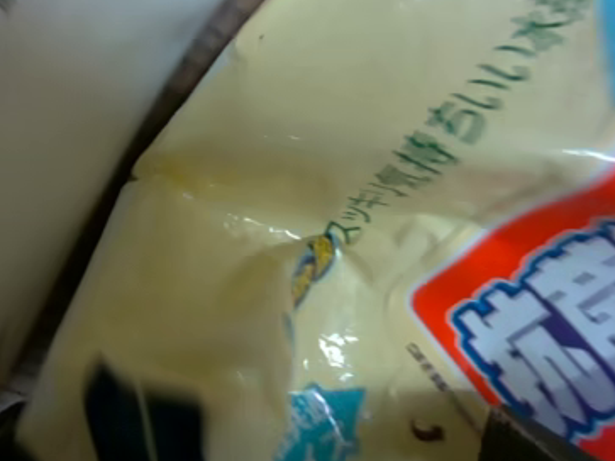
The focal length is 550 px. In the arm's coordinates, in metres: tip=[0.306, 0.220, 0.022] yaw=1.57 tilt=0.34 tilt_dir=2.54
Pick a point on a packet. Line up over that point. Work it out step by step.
Packet: pixel (458, 216)
Spot straight below the gripper: (258, 435)
Error right in the image ≈ 0.033 m
Error up in the image ≈ 0.038 m
Image right, in the arm's axes = (cos(yaw), sin(yaw)) = (cos(1.57), sin(1.57)) = (0.001, 1.000)
Image up, in the arm's axes = (-sin(yaw), cos(yaw)) = (-1.000, 0.001)
Move = error right · image right + error up · image up = 0.033 · (0.001, 1.000) + 0.038 · (-1.000, 0.001) = (-0.038, 0.033) m
Goal = tip + move = (0.306, 0.220) + (-0.038, 0.033) = (0.268, 0.253) m
Distance to move = √((-0.038)² + 0.033²) = 0.050 m
Lined up already (within 0.02 m)? 0.050 ≥ 0.02, so no
